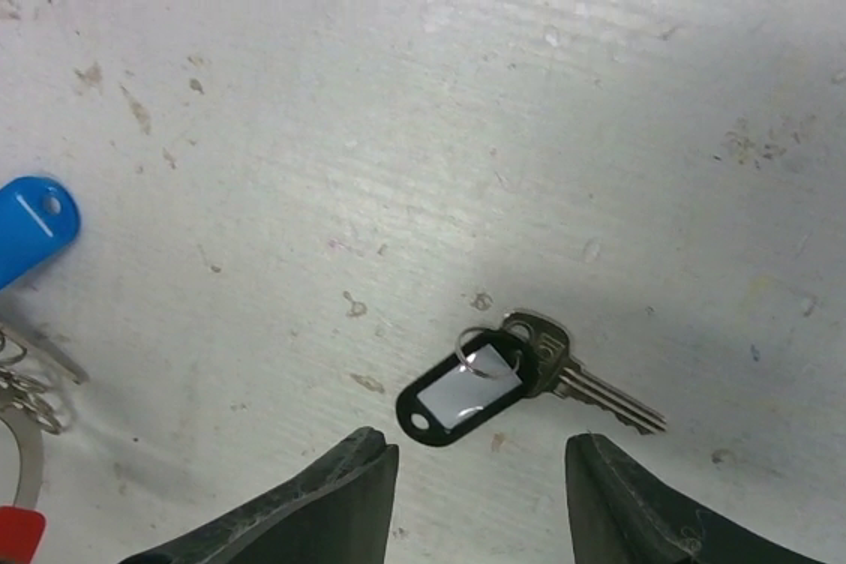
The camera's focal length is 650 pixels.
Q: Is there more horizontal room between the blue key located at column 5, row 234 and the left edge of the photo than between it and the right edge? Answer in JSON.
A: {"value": "no"}
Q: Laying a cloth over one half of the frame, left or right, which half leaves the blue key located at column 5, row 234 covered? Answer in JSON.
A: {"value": "left"}
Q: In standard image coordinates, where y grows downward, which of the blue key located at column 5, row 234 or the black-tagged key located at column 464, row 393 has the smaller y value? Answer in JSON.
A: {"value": "the blue key"}
